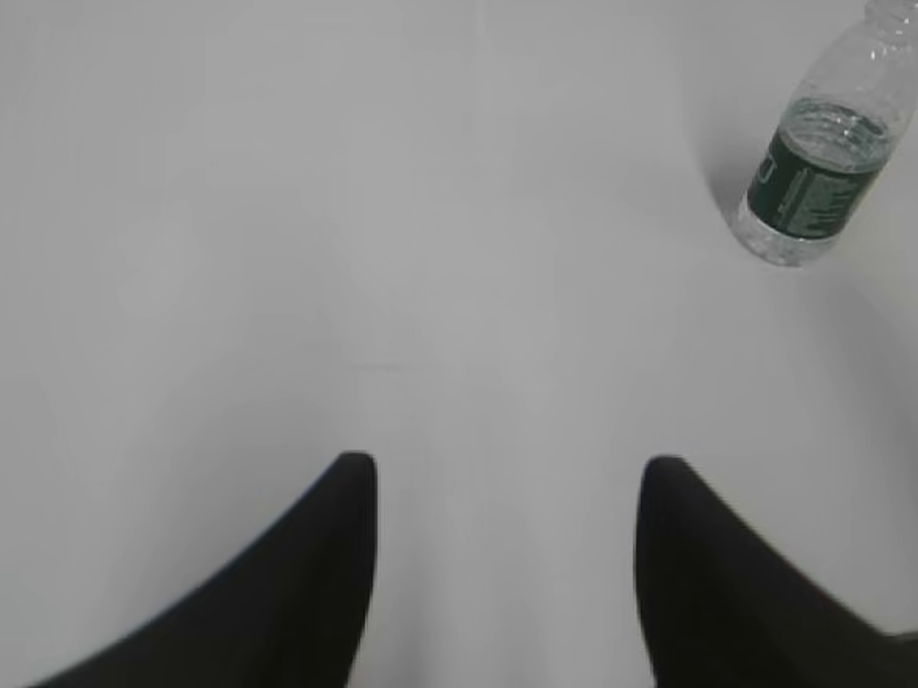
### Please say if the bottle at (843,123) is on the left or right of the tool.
Right

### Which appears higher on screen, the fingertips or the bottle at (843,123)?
The bottle at (843,123)

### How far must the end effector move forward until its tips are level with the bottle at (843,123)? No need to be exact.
Around 31 centimetres

